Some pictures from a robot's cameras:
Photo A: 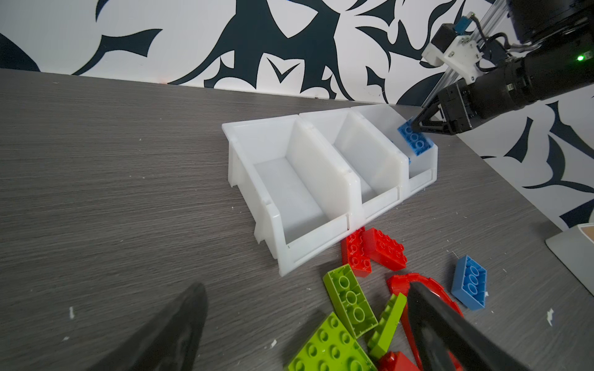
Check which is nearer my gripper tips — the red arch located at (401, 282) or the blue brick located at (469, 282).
the red arch
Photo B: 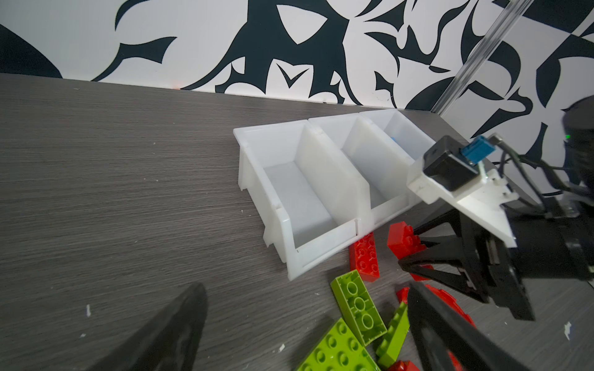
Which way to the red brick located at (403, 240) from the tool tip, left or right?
right
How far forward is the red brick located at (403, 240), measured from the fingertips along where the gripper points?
approximately 126 mm
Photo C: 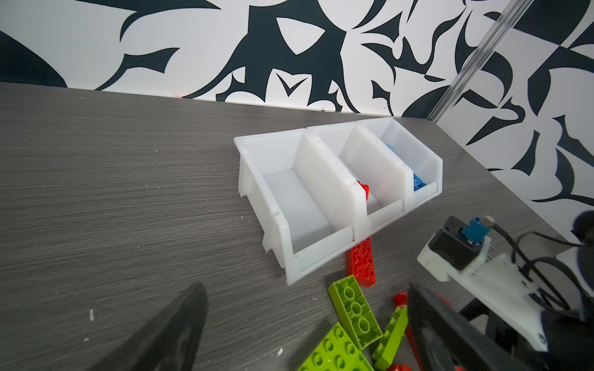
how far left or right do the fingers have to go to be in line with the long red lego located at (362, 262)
right: 83 mm
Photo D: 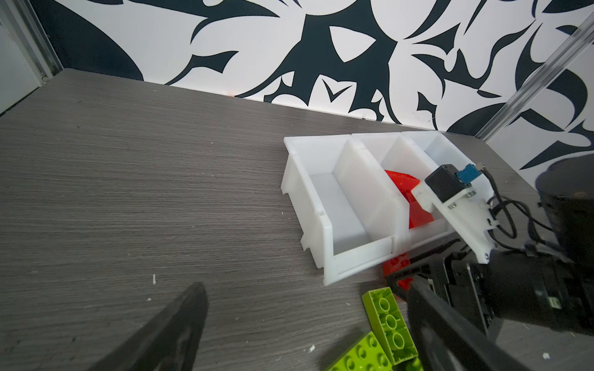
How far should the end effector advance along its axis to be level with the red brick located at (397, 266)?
approximately 132 mm
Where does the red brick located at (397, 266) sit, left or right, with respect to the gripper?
right
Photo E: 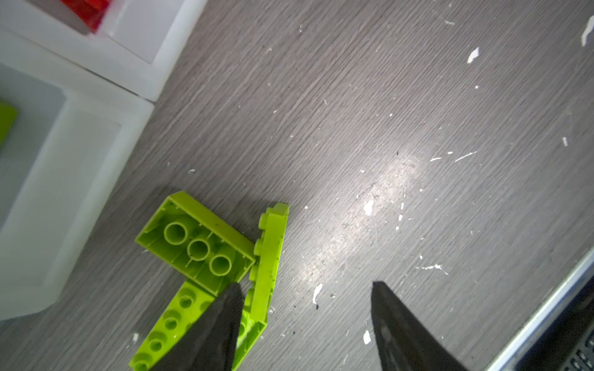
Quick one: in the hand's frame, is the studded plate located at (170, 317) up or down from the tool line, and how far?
down: 43 mm
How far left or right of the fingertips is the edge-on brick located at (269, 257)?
left: 19 mm
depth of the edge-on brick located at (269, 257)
approximately 124 mm
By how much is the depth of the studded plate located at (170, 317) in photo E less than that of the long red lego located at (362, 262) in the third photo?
155 mm
